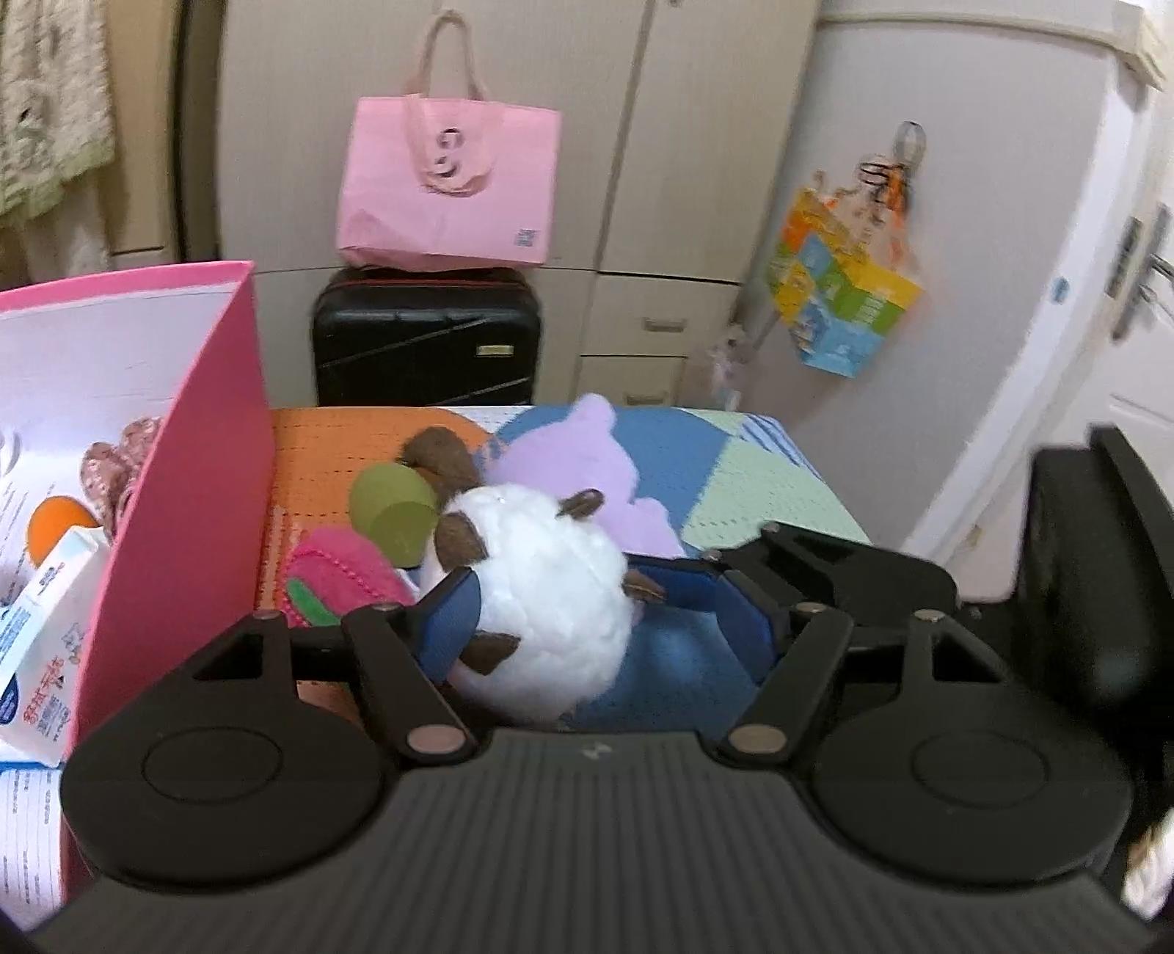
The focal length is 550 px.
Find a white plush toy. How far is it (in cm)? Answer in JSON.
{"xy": [548, 647], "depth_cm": 15.2}
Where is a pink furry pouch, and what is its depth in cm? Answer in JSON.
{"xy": [336, 571], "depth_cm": 16.1}
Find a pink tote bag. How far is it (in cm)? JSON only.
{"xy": [446, 183], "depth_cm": 72.0}
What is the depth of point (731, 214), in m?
1.031
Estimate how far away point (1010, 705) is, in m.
0.054
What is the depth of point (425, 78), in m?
0.694
